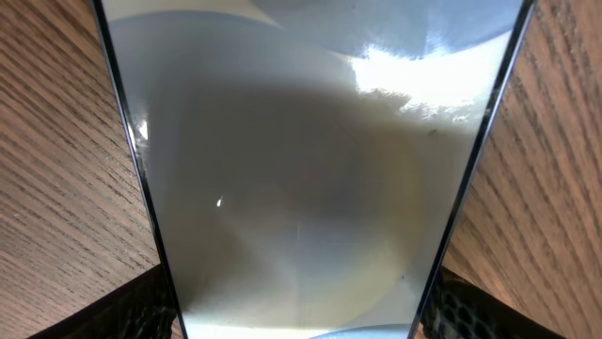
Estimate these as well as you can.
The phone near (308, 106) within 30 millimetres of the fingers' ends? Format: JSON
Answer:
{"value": false}
